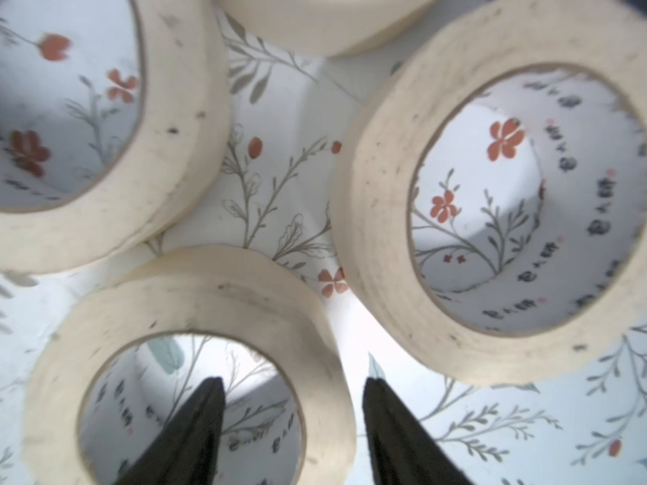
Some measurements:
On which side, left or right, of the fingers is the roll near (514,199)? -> Right
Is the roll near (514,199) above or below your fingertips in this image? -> Above
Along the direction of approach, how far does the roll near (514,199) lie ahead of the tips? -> ~5.5 cm
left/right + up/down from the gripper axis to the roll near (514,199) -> 9.7 cm to the right / 4.8 cm up
